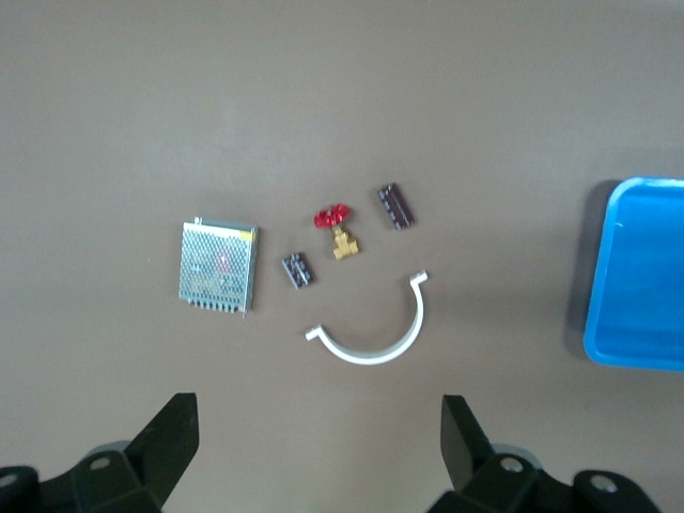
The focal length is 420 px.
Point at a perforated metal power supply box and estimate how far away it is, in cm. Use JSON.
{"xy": [217, 250], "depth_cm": 58.4}
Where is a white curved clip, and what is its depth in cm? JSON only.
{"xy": [355, 357], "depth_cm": 61.8}
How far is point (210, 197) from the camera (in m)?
0.609
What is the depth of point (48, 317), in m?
0.657
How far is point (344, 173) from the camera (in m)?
0.592
